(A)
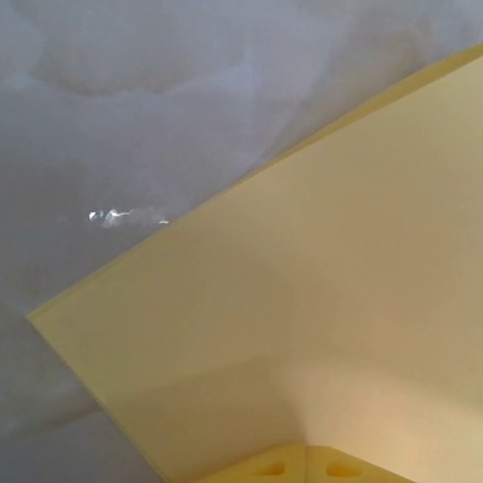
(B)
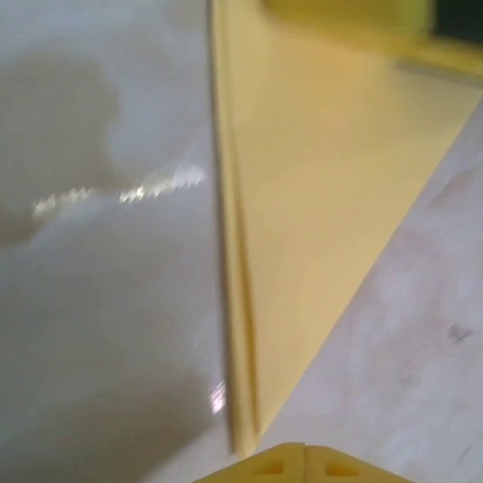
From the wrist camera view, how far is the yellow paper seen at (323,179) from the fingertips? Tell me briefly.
About 65 millimeters straight-line.
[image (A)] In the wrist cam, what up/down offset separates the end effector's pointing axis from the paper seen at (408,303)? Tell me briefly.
You need 28 millimeters up.
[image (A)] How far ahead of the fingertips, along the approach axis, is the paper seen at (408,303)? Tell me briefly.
17 millimeters more.
